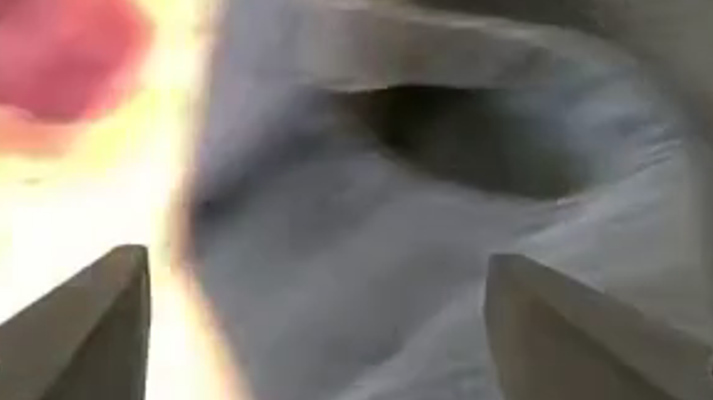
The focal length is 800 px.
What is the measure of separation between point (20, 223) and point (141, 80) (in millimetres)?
124

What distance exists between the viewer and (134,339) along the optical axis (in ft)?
0.30

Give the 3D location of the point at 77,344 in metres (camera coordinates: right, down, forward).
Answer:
(-0.026, 0.014, 0.073)

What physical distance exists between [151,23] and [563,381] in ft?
1.57

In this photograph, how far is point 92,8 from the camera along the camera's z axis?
0.43 metres

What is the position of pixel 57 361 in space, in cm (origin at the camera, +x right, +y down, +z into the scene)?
(-2.7, 1.4, 6.9)

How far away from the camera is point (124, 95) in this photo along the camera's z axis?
49.3 cm

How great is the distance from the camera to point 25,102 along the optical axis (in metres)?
0.42

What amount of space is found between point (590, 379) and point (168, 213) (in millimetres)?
418

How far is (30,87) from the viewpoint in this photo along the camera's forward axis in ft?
1.38

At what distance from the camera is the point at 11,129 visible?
447 millimetres

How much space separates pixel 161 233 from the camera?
1.554 feet

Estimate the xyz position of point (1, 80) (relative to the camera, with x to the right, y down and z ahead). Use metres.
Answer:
(-0.194, -0.065, 0.412)

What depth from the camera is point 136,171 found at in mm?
480

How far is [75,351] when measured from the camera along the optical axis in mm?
71
